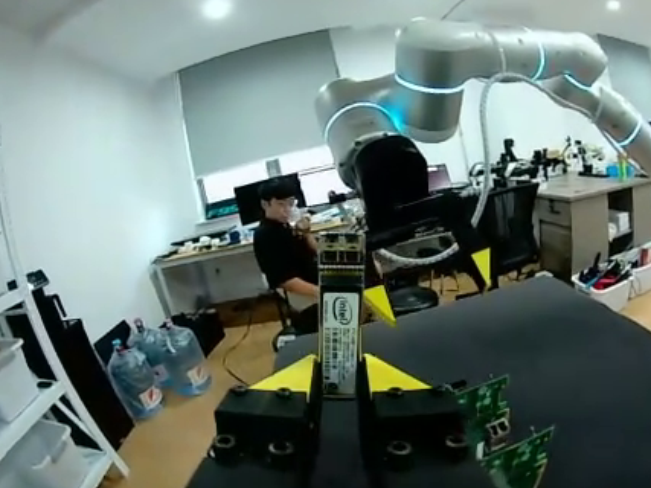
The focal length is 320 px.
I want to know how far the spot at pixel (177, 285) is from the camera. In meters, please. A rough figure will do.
about 2.92 meters
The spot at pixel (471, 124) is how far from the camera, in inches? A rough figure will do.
about 111 inches
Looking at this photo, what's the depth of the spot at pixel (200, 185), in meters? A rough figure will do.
about 3.33 meters
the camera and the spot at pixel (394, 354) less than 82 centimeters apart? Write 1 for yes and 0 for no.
1
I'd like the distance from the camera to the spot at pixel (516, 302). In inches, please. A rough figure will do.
about 24 inches
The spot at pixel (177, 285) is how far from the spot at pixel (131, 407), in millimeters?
about 1565 millimeters
